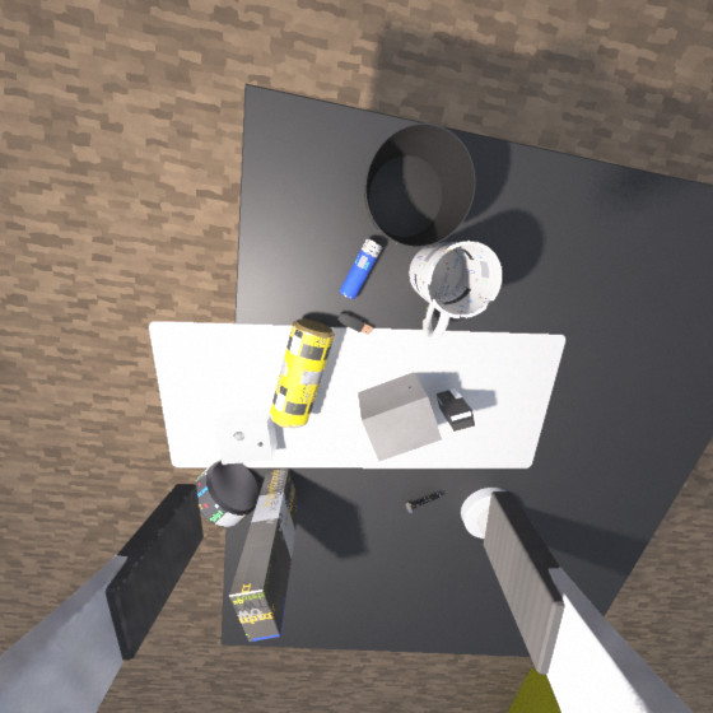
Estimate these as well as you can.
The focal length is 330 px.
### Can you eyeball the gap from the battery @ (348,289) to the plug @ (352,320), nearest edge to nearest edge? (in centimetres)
1.9

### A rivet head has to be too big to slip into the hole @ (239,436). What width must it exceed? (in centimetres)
1.6

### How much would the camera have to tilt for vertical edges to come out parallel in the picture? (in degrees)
70

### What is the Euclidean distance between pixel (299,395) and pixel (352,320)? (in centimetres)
11.4

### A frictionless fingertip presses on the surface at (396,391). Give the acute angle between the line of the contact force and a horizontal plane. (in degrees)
0

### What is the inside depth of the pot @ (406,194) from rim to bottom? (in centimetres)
7.1

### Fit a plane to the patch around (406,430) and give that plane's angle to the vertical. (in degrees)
90

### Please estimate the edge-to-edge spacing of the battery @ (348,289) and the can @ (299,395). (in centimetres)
4.4

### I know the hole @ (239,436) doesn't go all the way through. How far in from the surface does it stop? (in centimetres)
1.9

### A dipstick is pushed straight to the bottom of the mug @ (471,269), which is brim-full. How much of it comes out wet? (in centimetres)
9.5

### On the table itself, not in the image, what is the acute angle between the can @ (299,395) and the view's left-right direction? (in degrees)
72

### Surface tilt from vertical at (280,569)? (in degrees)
0

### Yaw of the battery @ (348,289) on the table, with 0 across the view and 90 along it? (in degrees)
61

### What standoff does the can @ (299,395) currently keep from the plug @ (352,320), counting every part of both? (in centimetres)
1.4

